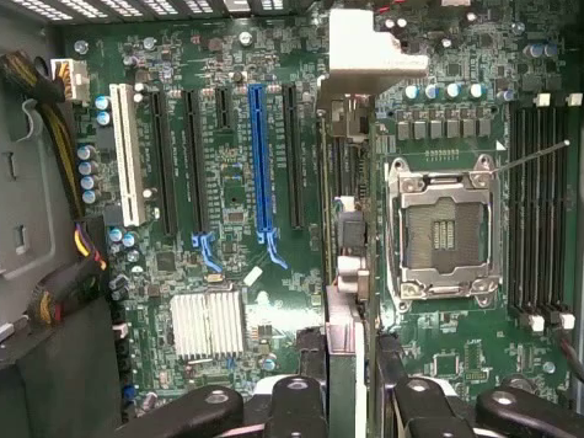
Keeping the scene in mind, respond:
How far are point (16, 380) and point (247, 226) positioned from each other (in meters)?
0.150

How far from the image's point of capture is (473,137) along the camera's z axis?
303 mm

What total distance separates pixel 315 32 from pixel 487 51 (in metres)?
0.109

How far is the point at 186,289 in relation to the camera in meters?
0.323

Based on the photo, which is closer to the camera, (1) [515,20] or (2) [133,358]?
(1) [515,20]

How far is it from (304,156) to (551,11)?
0.181 m

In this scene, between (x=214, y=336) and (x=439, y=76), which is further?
(x=214, y=336)

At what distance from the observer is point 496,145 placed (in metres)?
0.304

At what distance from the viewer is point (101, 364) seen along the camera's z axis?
0.289 metres

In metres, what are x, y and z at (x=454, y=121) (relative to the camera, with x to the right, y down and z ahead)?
(0.102, -0.062, 0.298)

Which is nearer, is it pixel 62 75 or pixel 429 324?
pixel 62 75

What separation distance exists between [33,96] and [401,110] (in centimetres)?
20.6

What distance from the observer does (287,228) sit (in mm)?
315

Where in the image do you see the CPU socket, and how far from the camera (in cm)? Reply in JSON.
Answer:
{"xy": [438, 233], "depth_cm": 31.2}

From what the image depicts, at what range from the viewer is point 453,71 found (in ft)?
0.970

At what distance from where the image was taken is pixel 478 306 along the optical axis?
0.322m

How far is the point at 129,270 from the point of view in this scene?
0.321 metres

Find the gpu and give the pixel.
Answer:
(348, 257)

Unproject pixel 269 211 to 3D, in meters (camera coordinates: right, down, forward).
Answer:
(-0.014, -0.005, 0.310)
